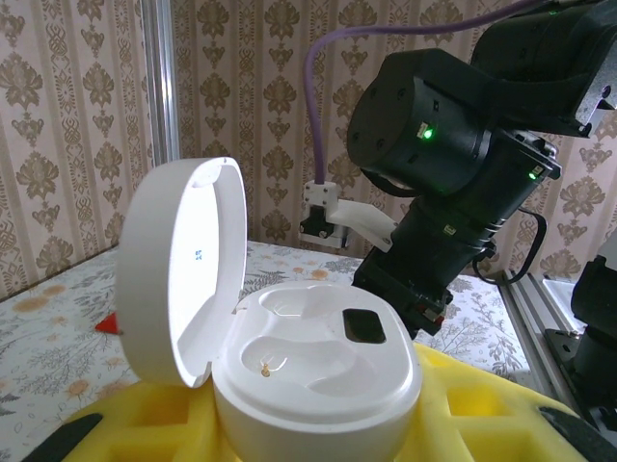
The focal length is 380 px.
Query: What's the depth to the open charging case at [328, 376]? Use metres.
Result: 0.074 m
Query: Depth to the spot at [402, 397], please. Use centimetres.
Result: 6.9 cm
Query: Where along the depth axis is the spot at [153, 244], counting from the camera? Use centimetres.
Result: 6.5 cm
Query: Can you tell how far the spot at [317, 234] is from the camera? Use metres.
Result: 0.288 m
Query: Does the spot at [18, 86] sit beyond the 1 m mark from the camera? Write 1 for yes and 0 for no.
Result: 0
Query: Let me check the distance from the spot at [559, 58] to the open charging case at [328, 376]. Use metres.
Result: 0.214 m
